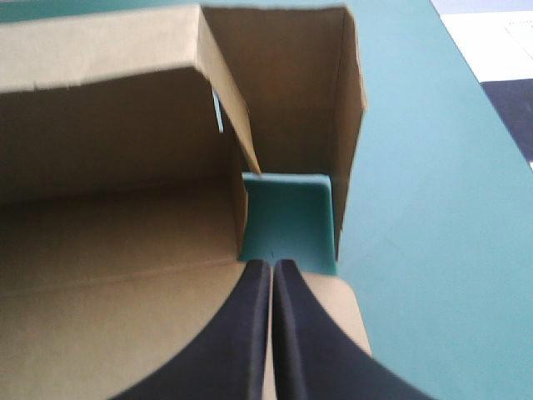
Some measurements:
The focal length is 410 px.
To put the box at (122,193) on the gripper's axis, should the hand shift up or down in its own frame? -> Down
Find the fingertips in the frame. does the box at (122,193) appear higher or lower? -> Higher
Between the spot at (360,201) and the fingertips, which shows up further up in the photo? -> The spot at (360,201)
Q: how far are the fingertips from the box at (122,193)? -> Approx. 13.1 in
